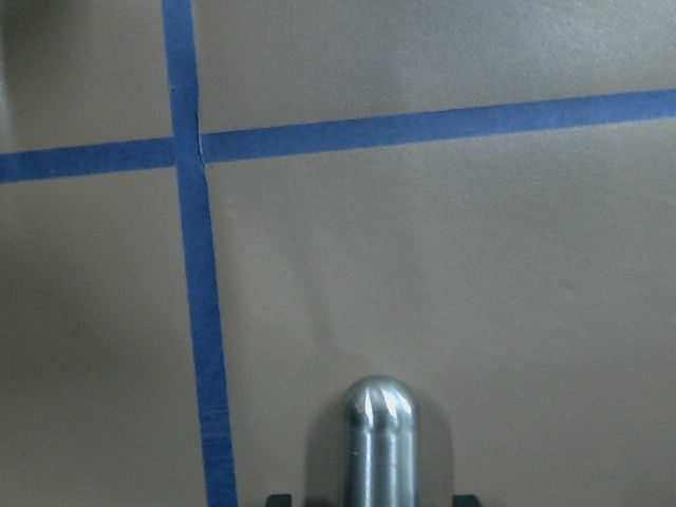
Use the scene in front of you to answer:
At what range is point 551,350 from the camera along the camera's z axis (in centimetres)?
16.0

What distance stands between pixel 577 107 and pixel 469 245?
59 millimetres

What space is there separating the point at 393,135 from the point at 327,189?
2.8 cm

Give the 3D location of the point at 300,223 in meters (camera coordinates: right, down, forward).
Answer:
(-0.012, -0.011, 0.160)

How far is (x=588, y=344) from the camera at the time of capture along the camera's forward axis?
160 millimetres

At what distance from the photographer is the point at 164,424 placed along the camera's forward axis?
0.157 m

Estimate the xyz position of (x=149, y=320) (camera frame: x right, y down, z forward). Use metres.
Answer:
(-0.061, 0.021, 0.158)

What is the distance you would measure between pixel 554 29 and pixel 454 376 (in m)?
0.120

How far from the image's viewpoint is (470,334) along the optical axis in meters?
0.160

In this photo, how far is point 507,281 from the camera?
0.160 meters

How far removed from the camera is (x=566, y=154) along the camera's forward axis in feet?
0.531

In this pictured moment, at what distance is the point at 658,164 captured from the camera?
16.2 cm

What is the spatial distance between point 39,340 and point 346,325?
9.9 centimetres

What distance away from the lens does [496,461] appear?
158mm

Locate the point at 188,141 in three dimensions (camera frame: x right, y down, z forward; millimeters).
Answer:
(-49, -38, 160)

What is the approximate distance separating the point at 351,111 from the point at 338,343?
3.00 inches

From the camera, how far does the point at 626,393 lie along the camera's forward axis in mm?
160

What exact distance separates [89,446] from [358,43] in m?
0.157
